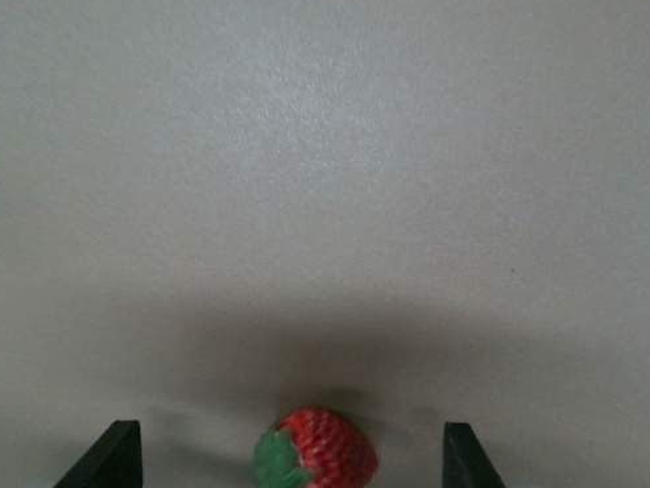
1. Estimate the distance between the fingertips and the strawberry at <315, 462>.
The gap is 1.6 centimeters.
